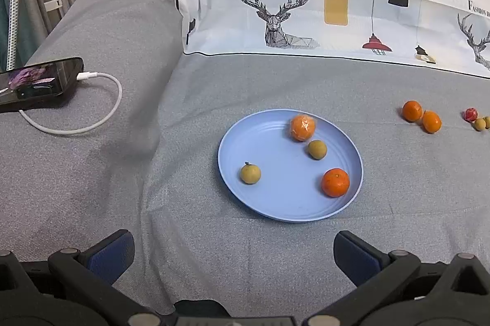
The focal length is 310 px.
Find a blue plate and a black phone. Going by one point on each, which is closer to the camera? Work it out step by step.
Blue plate: pixel (286, 193), depth ~ 39.2 cm
Black phone: pixel (42, 84), depth ~ 27.2 cm
Depths: 27.2 < 39.2
Closer: black phone
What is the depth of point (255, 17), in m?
0.67
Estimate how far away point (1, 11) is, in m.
0.61
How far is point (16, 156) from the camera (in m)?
0.23
